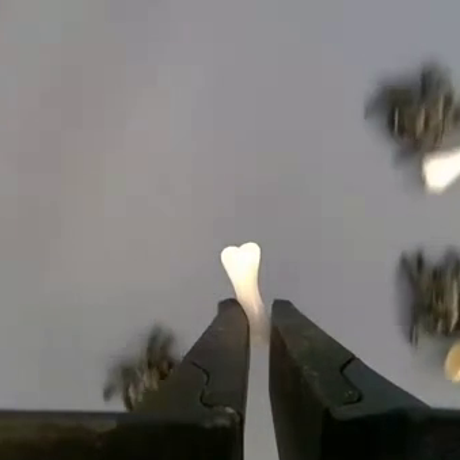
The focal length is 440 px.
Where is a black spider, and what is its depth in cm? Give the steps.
Position in the image: (449, 314)
Opposite edges: (440, 261), (449, 336)
Size in pixels = √((449 - 440)² + (336 - 261)²) = 76 px
Physical size ≈ 2.4 cm
Distance from the camera = focal length · physical size / size in pixels = 440 · 2.4 / 76 = 13.9 cm
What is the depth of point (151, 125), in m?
0.14
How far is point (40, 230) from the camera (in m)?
0.14
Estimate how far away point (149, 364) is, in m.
0.14
